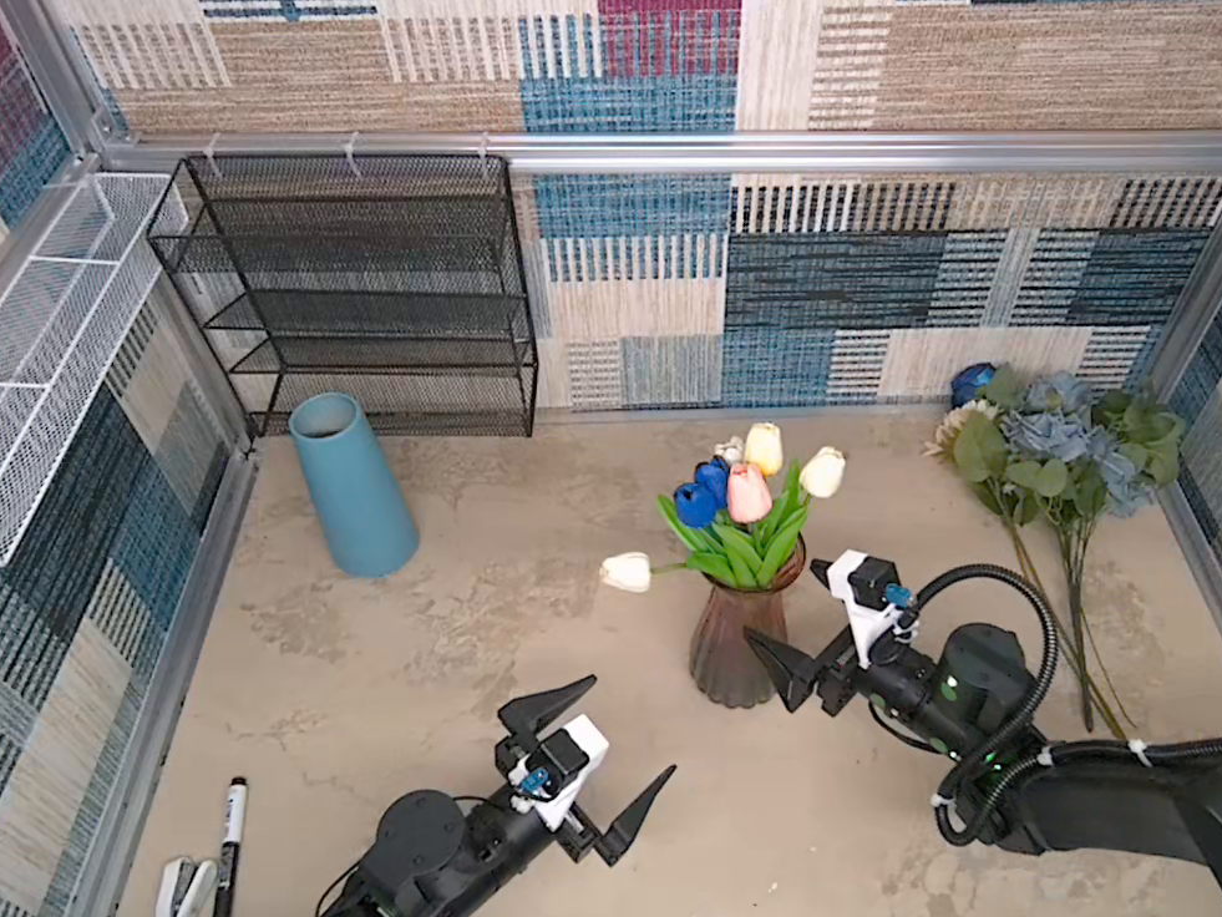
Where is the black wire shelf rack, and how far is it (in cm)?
(395, 288), 112.1 cm
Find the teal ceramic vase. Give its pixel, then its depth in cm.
(370, 528), 105.0 cm
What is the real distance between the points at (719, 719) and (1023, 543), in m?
0.427
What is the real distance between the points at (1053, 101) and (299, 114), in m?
0.764
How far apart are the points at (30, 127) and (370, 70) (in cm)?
31.3
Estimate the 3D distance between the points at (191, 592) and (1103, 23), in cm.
115.1
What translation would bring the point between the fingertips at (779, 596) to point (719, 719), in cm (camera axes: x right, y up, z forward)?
-4.7, -13.6, 11.1
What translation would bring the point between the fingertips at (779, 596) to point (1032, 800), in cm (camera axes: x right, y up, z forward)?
15.2, -12.4, -18.9
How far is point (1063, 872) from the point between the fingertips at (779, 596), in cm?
36.7
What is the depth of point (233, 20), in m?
0.872
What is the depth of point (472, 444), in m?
1.219
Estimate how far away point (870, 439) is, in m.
1.222
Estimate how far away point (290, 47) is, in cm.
89.1
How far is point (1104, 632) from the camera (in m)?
1.031
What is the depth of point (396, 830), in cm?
61.3
